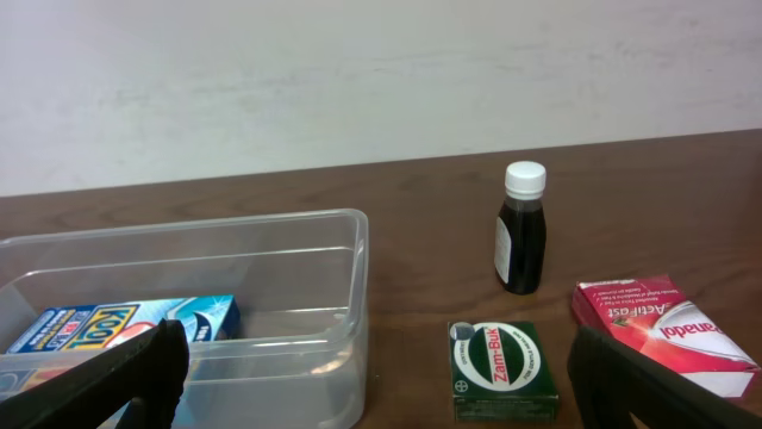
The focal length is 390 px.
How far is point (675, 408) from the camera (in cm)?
6.3
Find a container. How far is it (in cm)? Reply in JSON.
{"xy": [276, 379], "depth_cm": 20.4}
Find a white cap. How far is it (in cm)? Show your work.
Pixel: (525, 172)
Edge pixels: (505, 180), (544, 180)
Size in pixels = 544 − 505 = 39 px
Actual size ≈ 2.8 cm
Depth = focal length × actual size ÷ size in pixels = 390 × 2.8 ÷ 39 = 28.0 cm
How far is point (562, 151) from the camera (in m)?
0.58
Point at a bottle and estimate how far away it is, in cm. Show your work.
Pixel: (519, 236)
Edge pixels: (496, 225), (545, 229)
Size in pixels = √((545 − 496)² + (229 − 225)²) = 49 px
Actual size ≈ 3.8 cm
Depth = focal length × actual size ÷ size in pixels = 390 × 3.8 ÷ 49 = 30.2 cm
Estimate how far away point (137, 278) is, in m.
0.33
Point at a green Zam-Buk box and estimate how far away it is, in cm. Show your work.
Pixel: (504, 389)
Edge pixels: (451, 371), (549, 371)
Size in pixels = 549 − 451 = 98 px
Actual size ≈ 6.1 cm
Depth = focal length × actual size ÷ size in pixels = 390 × 6.1 ÷ 98 = 24.3 cm
